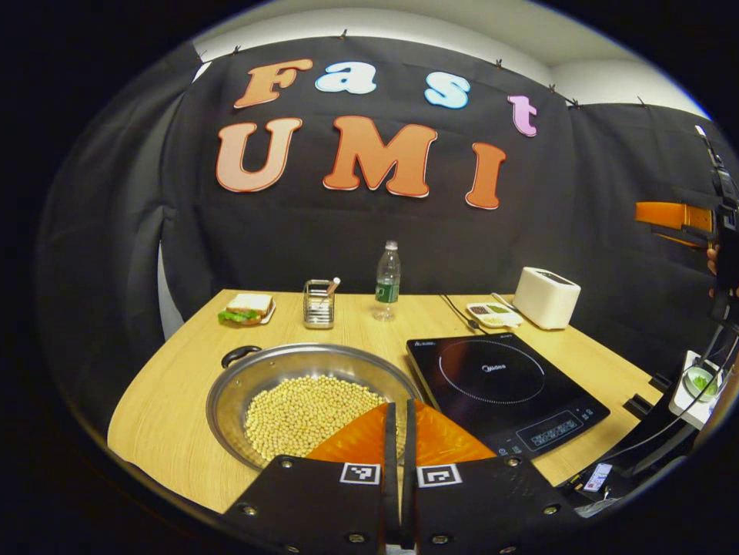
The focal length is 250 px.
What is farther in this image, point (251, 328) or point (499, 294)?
point (499, 294)

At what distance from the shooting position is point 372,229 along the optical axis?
84.7 cm

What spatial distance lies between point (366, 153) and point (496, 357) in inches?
30.47

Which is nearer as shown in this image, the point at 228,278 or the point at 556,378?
the point at 556,378

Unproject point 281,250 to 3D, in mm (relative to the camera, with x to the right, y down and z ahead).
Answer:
(-326, -113, 861)

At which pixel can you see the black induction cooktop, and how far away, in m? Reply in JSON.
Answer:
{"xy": [498, 382], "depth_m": 0.337}

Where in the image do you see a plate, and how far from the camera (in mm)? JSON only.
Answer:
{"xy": [269, 314], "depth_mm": 602}

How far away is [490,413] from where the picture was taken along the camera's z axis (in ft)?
0.883

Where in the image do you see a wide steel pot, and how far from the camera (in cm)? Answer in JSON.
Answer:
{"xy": [302, 361], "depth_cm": 36.4}

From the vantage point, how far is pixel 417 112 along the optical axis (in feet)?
2.209

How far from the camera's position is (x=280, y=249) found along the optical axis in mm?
860

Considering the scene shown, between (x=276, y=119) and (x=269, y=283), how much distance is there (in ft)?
2.297

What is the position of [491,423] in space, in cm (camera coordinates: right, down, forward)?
(16.0, 22.8, 25.0)

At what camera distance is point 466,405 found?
0.291 metres

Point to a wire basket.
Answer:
(319, 303)

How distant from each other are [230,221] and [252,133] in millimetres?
381

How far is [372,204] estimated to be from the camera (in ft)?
2.661

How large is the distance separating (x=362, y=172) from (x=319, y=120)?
276 millimetres

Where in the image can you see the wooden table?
(167,408)

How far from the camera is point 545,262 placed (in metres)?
0.902

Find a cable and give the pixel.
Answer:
(456, 311)

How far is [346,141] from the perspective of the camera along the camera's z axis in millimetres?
713

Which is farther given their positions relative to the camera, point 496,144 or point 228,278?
point 228,278
